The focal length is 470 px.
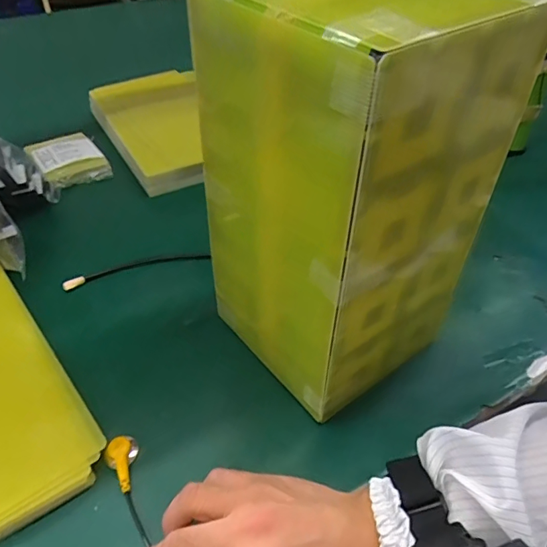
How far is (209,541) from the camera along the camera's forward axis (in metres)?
0.265

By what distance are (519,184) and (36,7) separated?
8.313 feet

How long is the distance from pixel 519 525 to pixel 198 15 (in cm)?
32.8

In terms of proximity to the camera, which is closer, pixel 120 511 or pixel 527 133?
pixel 120 511

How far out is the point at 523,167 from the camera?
2.116 ft

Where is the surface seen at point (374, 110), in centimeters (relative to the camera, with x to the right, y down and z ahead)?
(4.2, -6.8, 19.7)

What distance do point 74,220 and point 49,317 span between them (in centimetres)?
18.6

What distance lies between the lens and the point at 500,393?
0.392 metres

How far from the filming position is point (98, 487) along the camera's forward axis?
334mm

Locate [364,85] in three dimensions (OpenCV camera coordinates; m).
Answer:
(0.037, -0.076, 0.191)

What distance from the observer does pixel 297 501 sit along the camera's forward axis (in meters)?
0.292

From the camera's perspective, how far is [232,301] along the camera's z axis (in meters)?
0.400

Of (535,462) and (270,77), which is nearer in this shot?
(270,77)

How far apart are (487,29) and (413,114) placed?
52 millimetres

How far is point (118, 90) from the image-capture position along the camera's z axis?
678mm

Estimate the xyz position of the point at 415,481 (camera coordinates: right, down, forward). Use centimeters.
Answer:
(9.0, 13.2, 30.0)

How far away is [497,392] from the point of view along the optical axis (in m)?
0.393

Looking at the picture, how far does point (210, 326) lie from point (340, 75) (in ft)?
0.958

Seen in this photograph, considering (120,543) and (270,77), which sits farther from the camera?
(120,543)

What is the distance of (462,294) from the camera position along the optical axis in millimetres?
462

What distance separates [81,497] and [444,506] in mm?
240

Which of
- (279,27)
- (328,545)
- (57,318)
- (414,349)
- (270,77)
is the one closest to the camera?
(279,27)

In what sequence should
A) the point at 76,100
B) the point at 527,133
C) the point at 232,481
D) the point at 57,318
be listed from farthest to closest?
the point at 76,100, the point at 527,133, the point at 57,318, the point at 232,481
